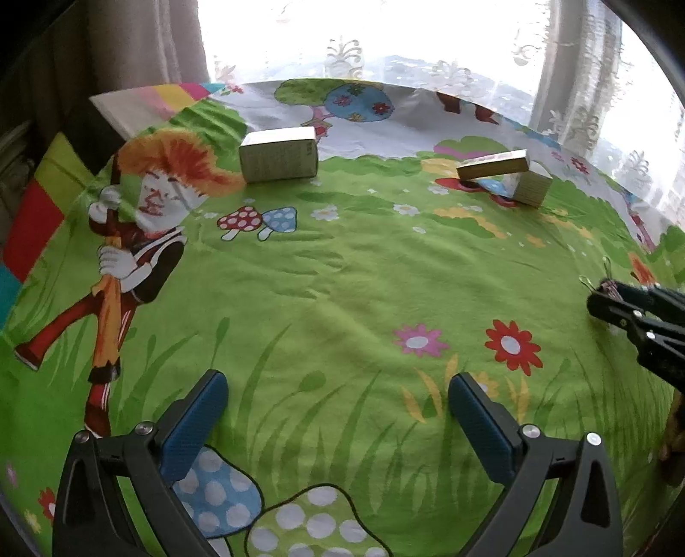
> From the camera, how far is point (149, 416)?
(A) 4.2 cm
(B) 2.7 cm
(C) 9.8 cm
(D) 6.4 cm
C
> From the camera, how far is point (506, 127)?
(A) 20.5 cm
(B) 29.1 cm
B
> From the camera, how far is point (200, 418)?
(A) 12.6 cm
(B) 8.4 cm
B
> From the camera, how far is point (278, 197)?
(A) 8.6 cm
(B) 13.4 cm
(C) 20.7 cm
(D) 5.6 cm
C
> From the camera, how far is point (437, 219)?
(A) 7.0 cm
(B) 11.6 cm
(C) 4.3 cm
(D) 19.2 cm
D
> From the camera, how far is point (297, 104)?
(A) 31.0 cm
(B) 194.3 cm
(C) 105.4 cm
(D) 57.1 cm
A
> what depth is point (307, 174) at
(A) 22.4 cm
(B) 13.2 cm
A
